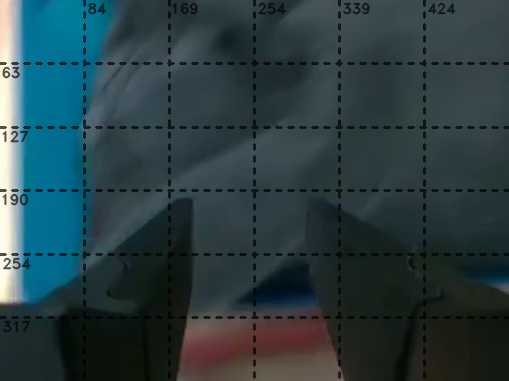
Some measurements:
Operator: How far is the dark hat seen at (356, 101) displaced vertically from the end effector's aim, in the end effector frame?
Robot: 1.8 centimetres up
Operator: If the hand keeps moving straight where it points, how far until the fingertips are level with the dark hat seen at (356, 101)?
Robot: 5.0 centimetres
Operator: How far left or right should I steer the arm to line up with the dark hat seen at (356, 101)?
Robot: 4.0 centimetres right
